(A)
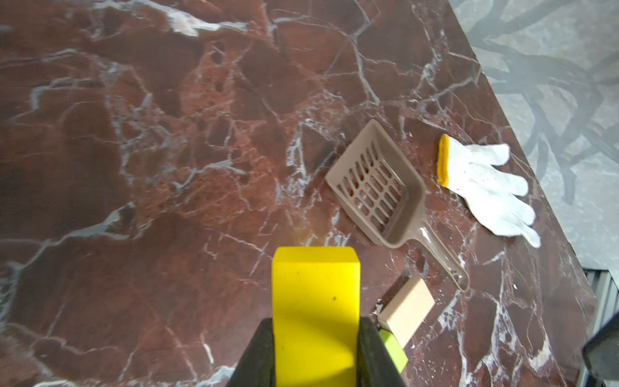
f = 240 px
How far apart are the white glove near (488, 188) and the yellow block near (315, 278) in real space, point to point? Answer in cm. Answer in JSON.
{"estimate_cm": 35.4}
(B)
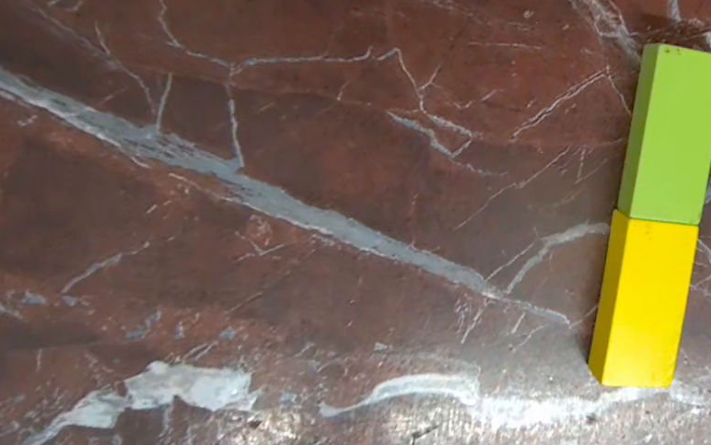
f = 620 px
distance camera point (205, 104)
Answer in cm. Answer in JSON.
{"estimate_cm": 18.2}
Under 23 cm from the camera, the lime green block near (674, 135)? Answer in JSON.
{"estimate": true}
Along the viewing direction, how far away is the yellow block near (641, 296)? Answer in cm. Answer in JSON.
{"estimate_cm": 17.8}
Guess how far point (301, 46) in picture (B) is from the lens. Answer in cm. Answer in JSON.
{"estimate_cm": 17.8}
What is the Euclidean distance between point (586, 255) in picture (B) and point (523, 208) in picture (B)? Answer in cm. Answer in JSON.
{"estimate_cm": 2.6}
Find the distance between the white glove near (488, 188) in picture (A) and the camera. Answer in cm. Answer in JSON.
{"estimate_cm": 32.9}
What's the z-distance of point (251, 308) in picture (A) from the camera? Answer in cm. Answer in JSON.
{"estimate_cm": 18.4}
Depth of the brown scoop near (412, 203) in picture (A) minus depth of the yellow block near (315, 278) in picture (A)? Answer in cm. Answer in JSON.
{"estimate_cm": 17.8}
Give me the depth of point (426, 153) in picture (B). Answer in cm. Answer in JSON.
{"estimate_cm": 18.3}
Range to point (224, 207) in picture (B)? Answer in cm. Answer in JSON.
{"estimate_cm": 18.8}
